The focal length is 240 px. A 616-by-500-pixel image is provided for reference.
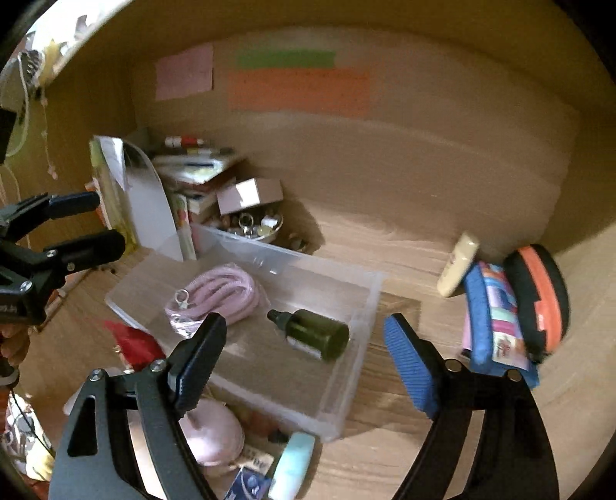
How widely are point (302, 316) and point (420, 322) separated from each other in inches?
6.60

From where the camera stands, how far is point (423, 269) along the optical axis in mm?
352

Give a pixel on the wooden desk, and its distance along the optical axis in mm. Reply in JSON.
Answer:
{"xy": [404, 246], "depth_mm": 345}

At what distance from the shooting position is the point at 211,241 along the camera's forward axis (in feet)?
1.030

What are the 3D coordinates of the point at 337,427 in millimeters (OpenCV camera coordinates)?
(21, 111, 121)

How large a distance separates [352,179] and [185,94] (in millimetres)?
322

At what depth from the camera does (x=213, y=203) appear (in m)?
0.326

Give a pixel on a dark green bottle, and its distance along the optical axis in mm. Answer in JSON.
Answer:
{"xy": [314, 333], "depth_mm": 205}

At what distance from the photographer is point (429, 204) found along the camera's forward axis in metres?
0.294

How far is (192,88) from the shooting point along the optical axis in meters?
0.293

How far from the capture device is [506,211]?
0.801 feet

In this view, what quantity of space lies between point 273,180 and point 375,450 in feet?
1.193

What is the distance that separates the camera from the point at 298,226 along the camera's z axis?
0.391m

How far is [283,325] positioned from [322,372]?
0.216ft

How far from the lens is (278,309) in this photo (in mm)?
286

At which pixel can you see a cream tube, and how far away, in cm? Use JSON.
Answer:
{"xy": [458, 265], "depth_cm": 27.3}

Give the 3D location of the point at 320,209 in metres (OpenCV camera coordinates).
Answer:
(0.026, -0.069, 0.361)

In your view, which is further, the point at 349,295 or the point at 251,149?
the point at 251,149

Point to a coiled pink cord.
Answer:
(223, 294)

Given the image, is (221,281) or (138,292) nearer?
(138,292)

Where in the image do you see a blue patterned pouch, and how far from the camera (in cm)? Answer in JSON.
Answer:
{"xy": [497, 323], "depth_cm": 19.3}

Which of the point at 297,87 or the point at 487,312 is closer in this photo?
the point at 487,312

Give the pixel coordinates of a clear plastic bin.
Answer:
[349,308]
